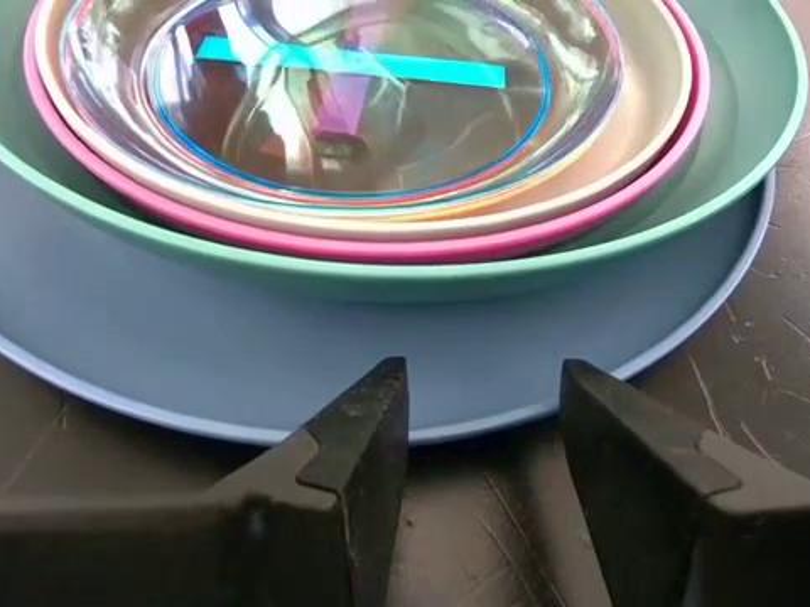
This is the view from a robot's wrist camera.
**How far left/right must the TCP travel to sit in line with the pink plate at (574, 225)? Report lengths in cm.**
2 centimetres to the right.

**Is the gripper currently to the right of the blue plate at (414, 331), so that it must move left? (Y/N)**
Y.

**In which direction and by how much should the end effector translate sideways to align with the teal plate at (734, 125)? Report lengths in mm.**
80 millimetres to the right.

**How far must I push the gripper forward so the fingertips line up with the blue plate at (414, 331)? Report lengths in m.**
0.03 metres.

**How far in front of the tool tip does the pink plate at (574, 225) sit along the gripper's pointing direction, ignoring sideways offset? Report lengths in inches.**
1 inch.

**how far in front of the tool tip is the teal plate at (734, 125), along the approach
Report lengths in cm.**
8 centimetres.

